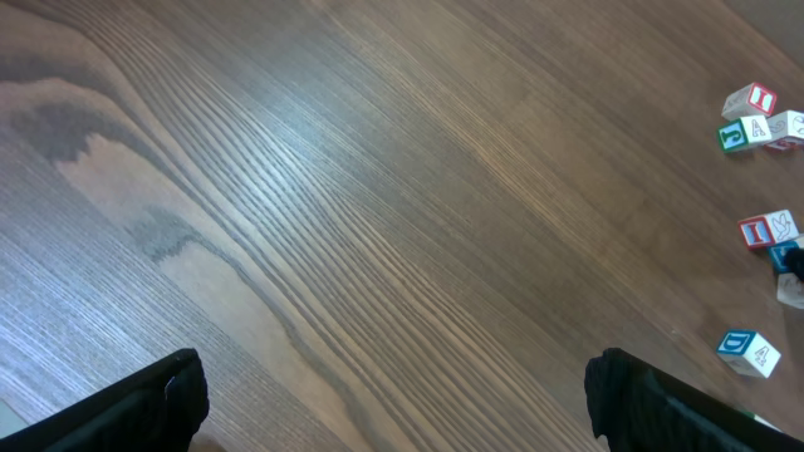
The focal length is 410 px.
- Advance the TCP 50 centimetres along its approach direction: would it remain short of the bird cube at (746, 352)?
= no
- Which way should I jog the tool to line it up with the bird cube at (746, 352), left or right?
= right
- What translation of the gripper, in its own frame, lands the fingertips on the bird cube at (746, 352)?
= right: 31.6 centimetres / down: 19.3 centimetres / forward: 21.1 centimetres
